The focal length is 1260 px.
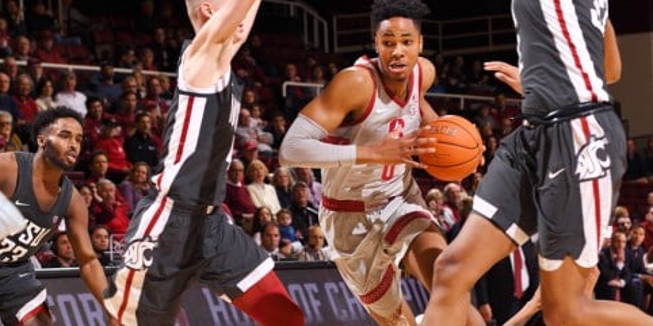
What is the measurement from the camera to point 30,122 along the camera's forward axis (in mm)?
12753

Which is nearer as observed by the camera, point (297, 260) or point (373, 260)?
point (373, 260)

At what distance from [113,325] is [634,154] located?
16393 millimetres

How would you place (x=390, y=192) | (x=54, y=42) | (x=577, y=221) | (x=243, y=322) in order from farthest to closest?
(x=54, y=42), (x=243, y=322), (x=390, y=192), (x=577, y=221)

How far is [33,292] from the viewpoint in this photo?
23.6 ft

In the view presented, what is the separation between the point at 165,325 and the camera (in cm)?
542

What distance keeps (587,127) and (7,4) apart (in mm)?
13355

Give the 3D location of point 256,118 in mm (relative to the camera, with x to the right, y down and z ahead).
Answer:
(-848, -545, 15472)

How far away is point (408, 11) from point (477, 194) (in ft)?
4.47

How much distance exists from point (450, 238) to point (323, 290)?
1.88 metres

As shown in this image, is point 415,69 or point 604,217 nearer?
point 604,217

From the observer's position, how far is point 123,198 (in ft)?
40.9

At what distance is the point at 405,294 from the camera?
41.1 ft

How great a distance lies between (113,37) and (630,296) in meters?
8.40

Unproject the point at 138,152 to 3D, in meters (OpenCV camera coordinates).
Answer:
(-1.97, -0.11, 13.40)

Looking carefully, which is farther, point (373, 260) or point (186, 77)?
point (373, 260)

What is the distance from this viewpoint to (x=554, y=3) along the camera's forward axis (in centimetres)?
496

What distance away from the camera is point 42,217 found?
6.92 meters

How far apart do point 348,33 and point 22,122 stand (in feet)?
43.2

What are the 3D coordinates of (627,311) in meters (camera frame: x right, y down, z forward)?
(1.26, 0.62, 5.22)

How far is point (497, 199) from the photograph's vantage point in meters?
5.04

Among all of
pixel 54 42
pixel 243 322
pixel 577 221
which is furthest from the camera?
pixel 54 42

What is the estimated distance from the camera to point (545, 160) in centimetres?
498
